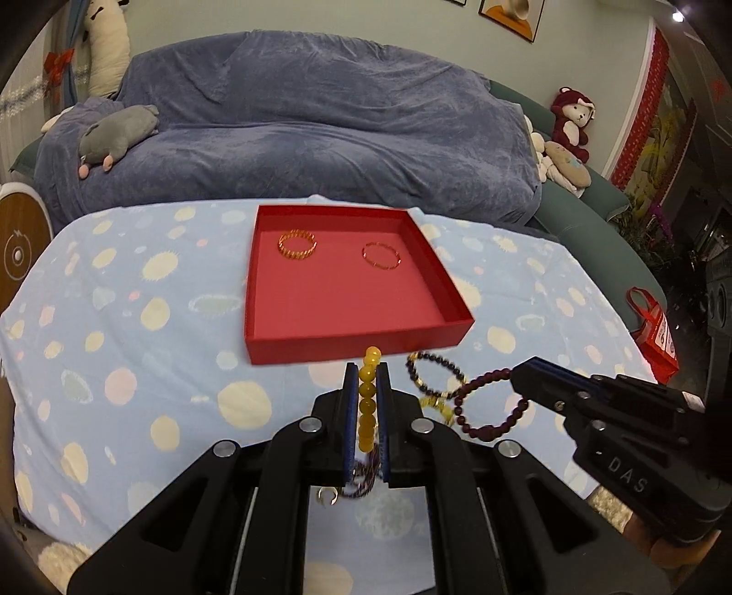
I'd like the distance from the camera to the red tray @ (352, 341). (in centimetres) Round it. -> 27 centimetres.
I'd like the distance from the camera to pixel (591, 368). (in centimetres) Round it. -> 35 centimetres.
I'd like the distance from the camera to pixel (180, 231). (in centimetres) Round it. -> 38 centimetres.
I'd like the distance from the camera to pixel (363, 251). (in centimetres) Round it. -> 43 centimetres.
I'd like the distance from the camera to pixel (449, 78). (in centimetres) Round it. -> 117 centimetres.
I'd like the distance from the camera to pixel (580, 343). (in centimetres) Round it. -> 38 centimetres.
